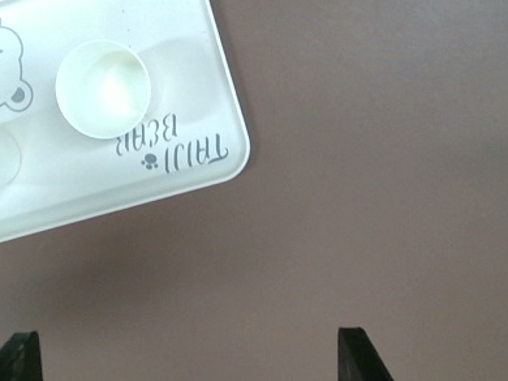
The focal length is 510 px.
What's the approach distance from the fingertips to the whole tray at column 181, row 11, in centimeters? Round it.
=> Around 31 cm to go.
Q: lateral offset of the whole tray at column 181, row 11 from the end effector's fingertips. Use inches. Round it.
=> 1 in to the left, roughly.
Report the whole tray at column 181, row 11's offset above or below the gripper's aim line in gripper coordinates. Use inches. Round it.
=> The gripper should go 6 in up.
